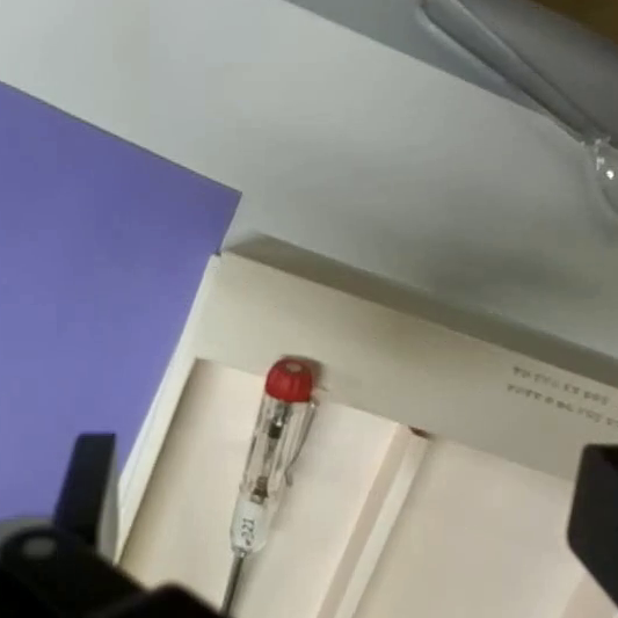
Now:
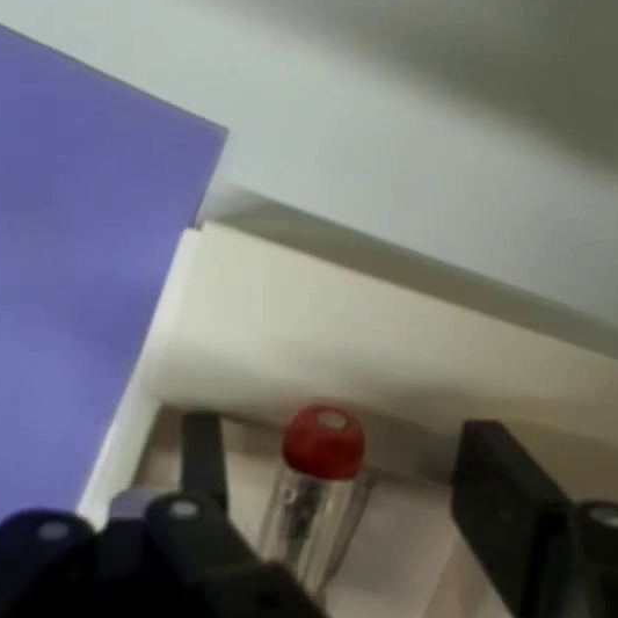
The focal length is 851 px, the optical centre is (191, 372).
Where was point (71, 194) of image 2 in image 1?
[142, 231]
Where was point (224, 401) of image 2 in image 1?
[232, 358]
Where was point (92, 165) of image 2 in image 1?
[155, 213]
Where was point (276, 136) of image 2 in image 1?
[269, 196]
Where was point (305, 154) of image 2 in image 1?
[287, 207]
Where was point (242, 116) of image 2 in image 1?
[248, 184]
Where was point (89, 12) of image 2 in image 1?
[156, 122]
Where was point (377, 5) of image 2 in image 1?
[332, 116]
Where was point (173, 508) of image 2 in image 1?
on the gripper
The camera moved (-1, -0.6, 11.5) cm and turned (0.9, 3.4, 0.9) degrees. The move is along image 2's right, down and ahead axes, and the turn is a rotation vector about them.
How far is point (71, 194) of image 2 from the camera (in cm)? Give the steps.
Match in image 1: (142, 231)
Lens distortion: small
Corrected for the turn = (142, 231) rotated by (-0.9, -3.4, -0.9) degrees = (89, 245)
Shift in y = 245 - 194 = 51 px
Pixels from centre = 245 - 372 = -127 px
Depth = (focal length × move down - pixels from centre × move ahead) / shift = (851 × (-0.6) - (-127) × 11.5) / 51 = (-510.6 - (-1460.5)) / 51 = 949.9 / 51 = 18.6 cm
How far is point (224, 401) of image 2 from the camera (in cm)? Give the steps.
Match in image 1: (232, 358)
Lens distortion: small
Corrected for the turn = (232, 358) rotated by (-0.9, -3.4, -0.9) degrees = (181, 371)
Shift in x = 181 - 224 = -43 px
Pixels from centre = 181 - 191 = -10 px
Depth = (focal length × move right - pixels from centre × move ahead) / shift = (851 × (-1) - (-10) × 11.5) / (-43) = (-851 - (-115)) / (-43) = -736 / (-43) = 17.1 cm
